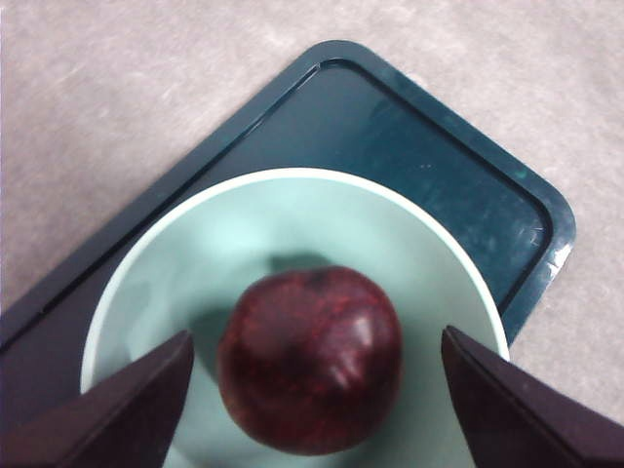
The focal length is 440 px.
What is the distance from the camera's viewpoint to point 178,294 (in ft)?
0.530

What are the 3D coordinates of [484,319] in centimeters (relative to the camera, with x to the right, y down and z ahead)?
(5.2, 2.7, 14.0)

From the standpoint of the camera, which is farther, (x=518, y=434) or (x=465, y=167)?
(x=465, y=167)

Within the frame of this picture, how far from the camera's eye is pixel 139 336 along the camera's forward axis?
0.145 metres

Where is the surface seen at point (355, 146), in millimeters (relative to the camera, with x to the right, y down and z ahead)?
(18, -44, 220)

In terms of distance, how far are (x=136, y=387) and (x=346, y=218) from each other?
9.7 centimetres

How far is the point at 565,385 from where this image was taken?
0.193 m

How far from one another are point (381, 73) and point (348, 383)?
6.56 inches

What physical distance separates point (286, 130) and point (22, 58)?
0.135 m

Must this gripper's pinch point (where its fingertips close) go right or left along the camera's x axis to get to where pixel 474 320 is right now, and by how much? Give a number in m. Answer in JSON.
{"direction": "right", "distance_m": 0.049}

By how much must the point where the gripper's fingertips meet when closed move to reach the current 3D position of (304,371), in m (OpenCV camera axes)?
(-0.005, 0.010, 0.004)

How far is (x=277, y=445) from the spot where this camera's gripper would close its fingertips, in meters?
0.037

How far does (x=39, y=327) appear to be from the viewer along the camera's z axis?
17.4 centimetres

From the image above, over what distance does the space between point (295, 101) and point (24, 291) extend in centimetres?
14.7

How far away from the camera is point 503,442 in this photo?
0.293 feet

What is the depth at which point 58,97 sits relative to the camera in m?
0.214

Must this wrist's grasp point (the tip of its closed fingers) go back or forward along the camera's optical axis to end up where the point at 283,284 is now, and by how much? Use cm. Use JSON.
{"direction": "forward", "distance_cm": 2.4}

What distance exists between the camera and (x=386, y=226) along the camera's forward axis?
0.159 meters

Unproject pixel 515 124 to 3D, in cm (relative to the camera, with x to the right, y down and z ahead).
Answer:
(10.5, -5.9, 23.9)

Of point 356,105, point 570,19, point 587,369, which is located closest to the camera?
point 587,369

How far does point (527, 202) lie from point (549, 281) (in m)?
0.041

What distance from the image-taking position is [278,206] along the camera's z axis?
162 millimetres

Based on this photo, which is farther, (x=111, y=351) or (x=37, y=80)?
(x=37, y=80)

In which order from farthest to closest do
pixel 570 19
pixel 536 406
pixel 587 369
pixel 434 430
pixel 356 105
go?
pixel 570 19 → pixel 356 105 → pixel 587 369 → pixel 434 430 → pixel 536 406

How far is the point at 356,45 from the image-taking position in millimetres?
236

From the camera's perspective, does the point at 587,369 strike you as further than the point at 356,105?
No

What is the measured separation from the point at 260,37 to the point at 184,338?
0.600ft
